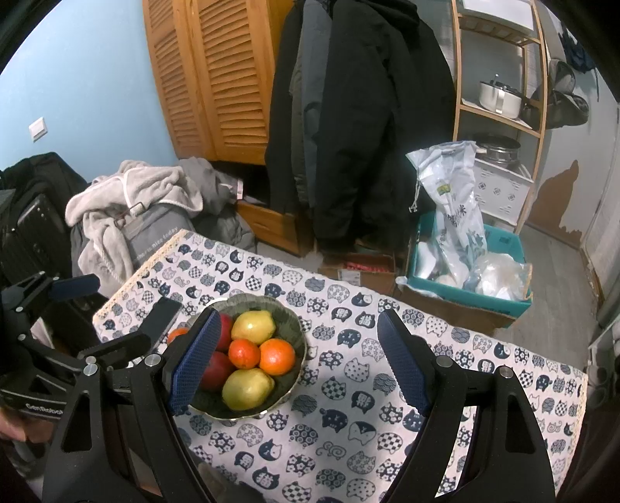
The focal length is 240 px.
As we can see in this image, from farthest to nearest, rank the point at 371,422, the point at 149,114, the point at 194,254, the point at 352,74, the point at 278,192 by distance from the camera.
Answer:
the point at 149,114
the point at 278,192
the point at 194,254
the point at 352,74
the point at 371,422

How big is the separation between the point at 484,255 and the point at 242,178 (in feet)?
3.385

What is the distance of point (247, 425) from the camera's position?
11.70 inches

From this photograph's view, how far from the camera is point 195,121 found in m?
0.862

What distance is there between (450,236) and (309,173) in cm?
39.9

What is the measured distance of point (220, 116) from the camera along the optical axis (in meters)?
0.784

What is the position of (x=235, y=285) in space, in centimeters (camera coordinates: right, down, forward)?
(-14.5, 8.0, 52.6)

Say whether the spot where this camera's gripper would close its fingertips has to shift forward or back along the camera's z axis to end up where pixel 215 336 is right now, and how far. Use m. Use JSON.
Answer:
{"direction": "back", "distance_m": 0.026}

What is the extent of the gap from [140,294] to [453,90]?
3.437ft

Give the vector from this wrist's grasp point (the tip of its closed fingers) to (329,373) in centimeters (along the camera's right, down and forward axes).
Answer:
(4.5, 15.5, 20.8)

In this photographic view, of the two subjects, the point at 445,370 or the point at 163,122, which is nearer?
the point at 445,370

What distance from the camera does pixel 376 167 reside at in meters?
0.579

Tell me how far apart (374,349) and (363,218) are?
0.441m

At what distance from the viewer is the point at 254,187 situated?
3.649ft

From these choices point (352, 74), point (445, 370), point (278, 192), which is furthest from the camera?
point (278, 192)

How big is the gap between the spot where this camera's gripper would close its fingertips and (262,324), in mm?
288

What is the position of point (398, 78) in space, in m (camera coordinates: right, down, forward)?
(0.230, -0.403, 0.417)

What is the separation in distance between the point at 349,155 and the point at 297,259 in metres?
0.623

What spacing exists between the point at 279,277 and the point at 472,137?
814 millimetres

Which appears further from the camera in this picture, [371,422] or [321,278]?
[321,278]

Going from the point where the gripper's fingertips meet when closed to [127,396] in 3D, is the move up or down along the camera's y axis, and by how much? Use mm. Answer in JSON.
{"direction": "down", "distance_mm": 18}

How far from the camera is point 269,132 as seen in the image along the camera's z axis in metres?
0.650

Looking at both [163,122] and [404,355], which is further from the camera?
[163,122]

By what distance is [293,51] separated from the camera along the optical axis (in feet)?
1.547

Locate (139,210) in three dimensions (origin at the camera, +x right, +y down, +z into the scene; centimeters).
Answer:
(-44.5, -11.1, 55.1)

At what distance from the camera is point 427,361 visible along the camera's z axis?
0.072m

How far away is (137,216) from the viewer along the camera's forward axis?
0.557m
